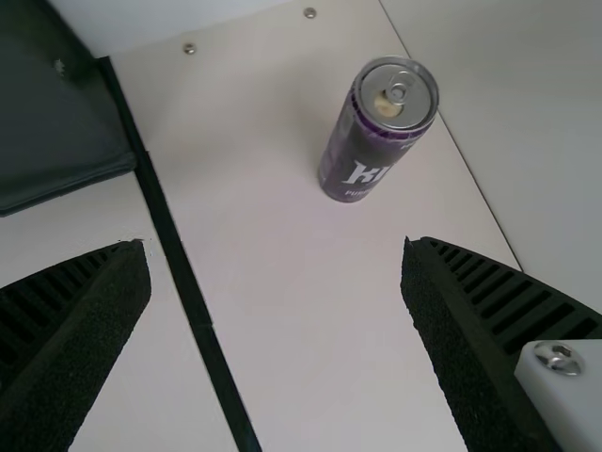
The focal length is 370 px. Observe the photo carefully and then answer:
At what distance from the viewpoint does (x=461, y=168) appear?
0.384m

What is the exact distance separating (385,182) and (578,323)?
0.308m

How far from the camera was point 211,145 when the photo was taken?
14.28 inches

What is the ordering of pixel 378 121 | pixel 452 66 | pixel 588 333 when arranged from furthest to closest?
1. pixel 452 66
2. pixel 378 121
3. pixel 588 333

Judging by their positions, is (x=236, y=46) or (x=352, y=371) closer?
(x=352, y=371)

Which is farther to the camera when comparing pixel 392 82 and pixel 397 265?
pixel 397 265

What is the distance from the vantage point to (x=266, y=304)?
336mm

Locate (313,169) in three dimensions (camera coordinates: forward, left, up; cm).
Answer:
(36.7, -1.2, 5.5)

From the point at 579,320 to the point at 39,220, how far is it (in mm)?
392

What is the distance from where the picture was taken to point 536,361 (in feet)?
0.199

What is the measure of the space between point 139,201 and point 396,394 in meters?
0.294

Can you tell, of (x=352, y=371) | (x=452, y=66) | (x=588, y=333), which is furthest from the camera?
(x=452, y=66)

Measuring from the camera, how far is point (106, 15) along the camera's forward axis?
33.3 centimetres

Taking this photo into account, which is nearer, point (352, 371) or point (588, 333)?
point (588, 333)

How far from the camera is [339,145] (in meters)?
0.273

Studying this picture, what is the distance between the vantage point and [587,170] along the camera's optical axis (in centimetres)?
31.1

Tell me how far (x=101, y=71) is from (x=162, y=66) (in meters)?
0.060

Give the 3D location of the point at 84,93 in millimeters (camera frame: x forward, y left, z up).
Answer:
(262, 156, 94)

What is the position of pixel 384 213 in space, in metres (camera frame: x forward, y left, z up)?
(0.365, -0.081, 0.012)

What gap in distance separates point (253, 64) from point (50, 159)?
0.694 feet

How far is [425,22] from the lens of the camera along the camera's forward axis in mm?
379

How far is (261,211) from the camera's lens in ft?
1.160

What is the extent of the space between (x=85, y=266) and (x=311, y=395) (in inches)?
10.81
